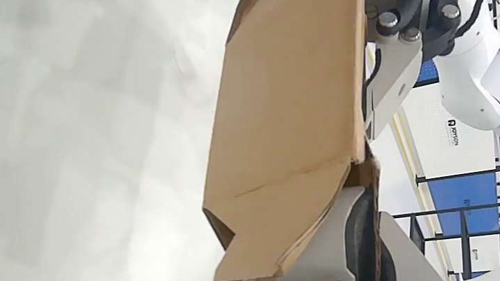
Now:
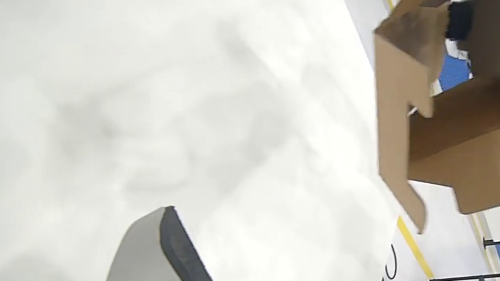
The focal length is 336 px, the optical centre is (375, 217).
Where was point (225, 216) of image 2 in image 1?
[55, 174]
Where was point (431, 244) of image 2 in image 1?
hidden
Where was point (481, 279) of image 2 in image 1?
[413, 216]
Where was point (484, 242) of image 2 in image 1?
[416, 180]
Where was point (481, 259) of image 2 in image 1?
[414, 197]
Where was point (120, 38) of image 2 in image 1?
out of view
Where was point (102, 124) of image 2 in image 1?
out of view
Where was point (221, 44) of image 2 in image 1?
out of view
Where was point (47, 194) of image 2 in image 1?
out of view
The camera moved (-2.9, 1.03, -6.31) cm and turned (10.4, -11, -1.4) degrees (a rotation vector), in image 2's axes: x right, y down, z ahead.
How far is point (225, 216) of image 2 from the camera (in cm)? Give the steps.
In image 1: (55, 174)
Lens distortion: too large to triangulate
Estimated depth ≈ 32.2 cm
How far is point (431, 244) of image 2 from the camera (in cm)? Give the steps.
In image 1: hidden, so can't triangulate
Estimated depth ≈ 266.6 cm
